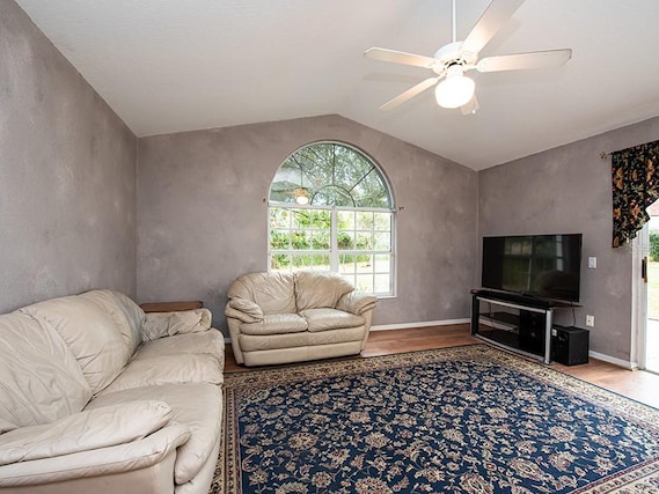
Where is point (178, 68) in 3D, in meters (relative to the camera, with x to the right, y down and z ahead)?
(-1.20, -1.42, 2.60)

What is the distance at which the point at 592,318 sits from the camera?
12.3 feet

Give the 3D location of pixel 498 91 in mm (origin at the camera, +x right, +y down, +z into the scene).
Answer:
(1683, -1545, 3284)

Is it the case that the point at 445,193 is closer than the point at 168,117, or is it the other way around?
the point at 168,117

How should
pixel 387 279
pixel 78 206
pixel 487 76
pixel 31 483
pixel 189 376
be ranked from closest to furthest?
1. pixel 31 483
2. pixel 189 376
3. pixel 78 206
4. pixel 487 76
5. pixel 387 279

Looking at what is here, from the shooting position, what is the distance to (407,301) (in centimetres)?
495

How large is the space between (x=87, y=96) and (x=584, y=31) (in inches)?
150

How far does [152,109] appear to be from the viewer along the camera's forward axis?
324 cm

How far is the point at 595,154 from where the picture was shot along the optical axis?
3698 mm

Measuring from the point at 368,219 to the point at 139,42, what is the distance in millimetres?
3416

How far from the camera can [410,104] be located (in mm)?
3833

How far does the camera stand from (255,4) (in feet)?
6.65

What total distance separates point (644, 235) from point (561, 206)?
2.87ft

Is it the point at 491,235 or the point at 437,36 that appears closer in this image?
the point at 437,36

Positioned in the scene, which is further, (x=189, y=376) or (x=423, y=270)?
(x=423, y=270)

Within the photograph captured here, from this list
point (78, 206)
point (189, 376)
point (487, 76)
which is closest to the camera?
point (189, 376)

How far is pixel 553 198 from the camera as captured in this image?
4.16 m

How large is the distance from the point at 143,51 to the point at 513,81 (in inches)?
123

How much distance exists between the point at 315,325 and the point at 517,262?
8.93 feet

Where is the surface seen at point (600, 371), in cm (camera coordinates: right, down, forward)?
(270, 125, 328)

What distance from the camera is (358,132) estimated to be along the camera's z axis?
4.73 meters

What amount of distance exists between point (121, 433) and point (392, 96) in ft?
12.7

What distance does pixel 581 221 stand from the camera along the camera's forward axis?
3.83 m
